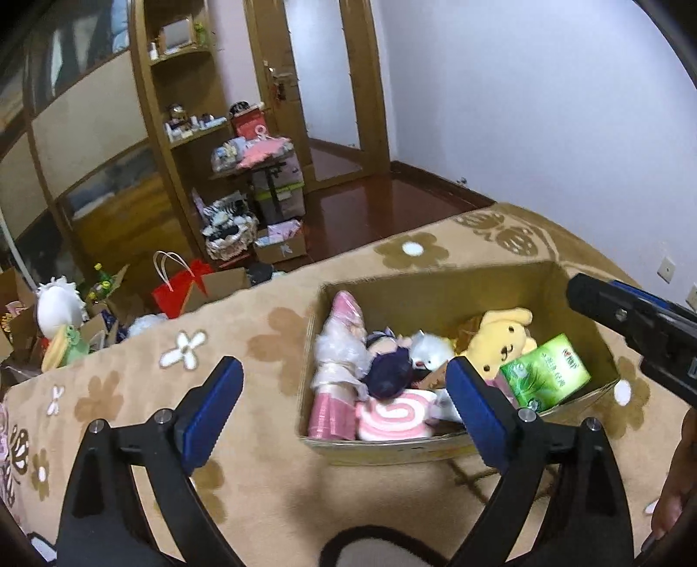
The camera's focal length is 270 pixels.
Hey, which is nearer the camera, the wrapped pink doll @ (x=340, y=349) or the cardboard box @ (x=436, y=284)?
wrapped pink doll
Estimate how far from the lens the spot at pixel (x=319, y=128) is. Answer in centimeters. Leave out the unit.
173.4
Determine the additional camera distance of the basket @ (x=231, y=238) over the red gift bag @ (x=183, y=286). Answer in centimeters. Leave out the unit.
36.2
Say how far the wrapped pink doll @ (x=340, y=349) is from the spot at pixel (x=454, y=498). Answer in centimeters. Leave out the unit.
17.8
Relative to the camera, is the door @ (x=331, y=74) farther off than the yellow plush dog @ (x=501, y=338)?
Yes
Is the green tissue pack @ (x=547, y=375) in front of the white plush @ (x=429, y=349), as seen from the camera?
Yes
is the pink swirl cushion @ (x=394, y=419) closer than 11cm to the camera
No
